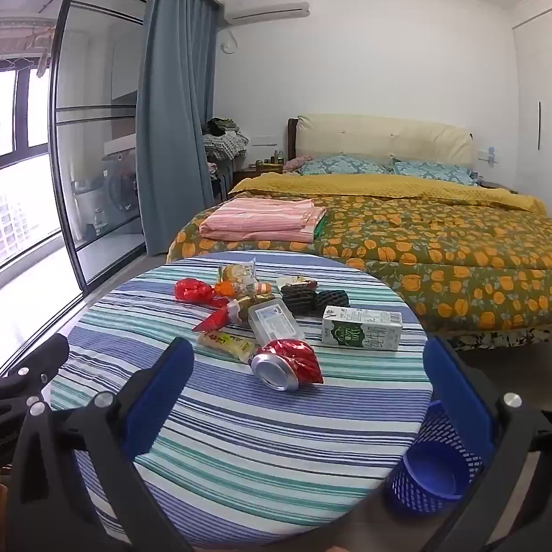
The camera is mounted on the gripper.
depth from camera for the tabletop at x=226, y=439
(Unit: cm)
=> about 26.0 centimeters
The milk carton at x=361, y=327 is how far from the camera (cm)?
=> about 39.4 centimeters
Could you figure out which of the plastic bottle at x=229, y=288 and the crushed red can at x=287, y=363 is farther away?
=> the plastic bottle
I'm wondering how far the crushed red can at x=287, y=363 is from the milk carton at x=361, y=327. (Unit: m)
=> about 0.136 meters
